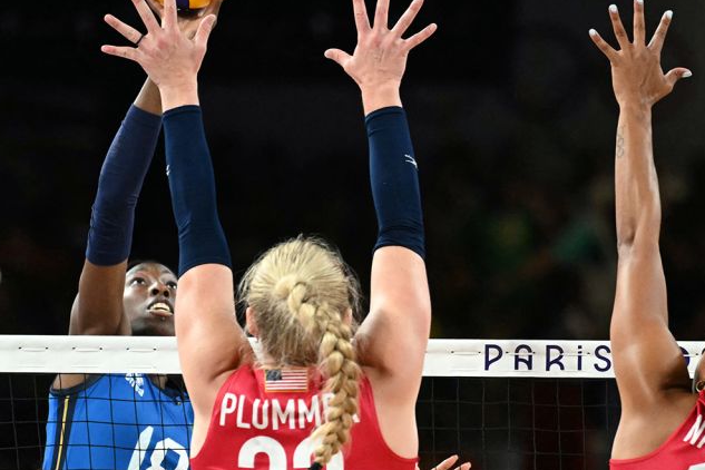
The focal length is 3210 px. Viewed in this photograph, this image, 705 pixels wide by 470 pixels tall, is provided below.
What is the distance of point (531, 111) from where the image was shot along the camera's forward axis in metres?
23.4

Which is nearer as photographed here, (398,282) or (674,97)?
(398,282)

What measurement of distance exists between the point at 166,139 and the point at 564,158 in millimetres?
15511

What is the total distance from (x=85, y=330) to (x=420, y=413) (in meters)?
11.6

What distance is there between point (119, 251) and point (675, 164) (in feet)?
43.4

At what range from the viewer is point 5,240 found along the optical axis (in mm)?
23092

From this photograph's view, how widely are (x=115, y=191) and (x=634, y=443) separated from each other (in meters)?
2.50

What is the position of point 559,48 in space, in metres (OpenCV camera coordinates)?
(1.50, -1.35, 23.29)

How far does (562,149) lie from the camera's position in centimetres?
2328

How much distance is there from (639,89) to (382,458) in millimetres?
1842

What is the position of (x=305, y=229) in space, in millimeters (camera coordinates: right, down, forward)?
(-336, -36, 23041)

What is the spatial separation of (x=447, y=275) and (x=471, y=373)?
1195cm

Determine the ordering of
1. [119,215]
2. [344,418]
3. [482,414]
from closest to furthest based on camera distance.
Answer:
[344,418]
[119,215]
[482,414]

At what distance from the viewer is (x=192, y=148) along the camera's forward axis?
7.84 m

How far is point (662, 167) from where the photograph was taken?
2336cm

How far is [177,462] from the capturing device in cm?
1116

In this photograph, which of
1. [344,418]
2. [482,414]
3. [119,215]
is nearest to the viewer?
[344,418]

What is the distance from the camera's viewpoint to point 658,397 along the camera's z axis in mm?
8206

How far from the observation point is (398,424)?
744cm

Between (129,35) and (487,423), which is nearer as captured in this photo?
(129,35)

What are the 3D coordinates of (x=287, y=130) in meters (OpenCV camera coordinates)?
(-0.47, -0.76, 23.44)

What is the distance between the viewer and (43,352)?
10934 mm

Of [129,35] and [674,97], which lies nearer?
[129,35]
